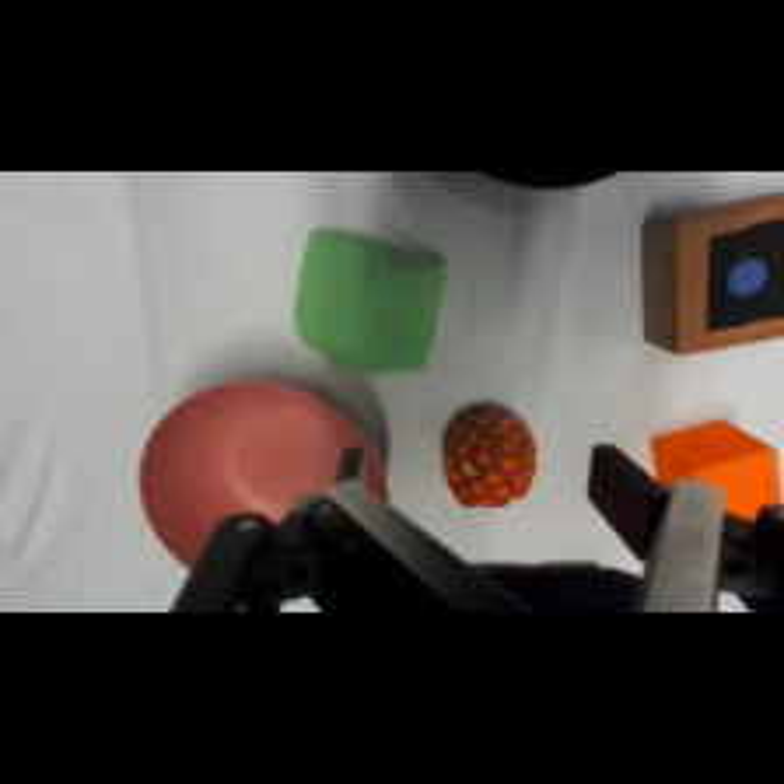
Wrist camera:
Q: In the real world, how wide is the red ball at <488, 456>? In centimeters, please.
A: 6.3 centimeters
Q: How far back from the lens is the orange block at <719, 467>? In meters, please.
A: 0.297 meters
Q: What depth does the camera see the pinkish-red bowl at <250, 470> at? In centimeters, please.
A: 35.9 centimeters
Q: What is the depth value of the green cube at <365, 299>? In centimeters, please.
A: 26.9 centimeters
